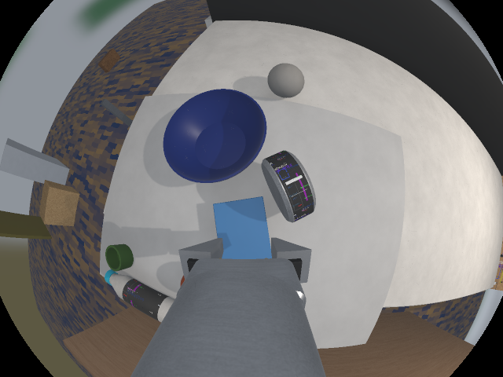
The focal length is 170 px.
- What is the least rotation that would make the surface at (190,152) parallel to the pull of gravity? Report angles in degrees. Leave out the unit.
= 42
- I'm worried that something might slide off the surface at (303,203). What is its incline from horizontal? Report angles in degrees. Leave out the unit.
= 39
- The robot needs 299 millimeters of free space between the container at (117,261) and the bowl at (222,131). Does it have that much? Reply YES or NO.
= NO
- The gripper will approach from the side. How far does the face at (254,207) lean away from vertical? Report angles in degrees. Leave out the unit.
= 90
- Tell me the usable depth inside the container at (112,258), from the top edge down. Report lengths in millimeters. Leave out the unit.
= 29
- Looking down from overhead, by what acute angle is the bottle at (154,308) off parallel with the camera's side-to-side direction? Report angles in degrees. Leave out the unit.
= 12
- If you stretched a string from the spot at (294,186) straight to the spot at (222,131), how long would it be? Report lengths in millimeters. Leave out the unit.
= 168
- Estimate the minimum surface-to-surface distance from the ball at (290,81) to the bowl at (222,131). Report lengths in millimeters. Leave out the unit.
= 53
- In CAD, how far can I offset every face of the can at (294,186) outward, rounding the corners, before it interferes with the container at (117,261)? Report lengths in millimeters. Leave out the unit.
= 274
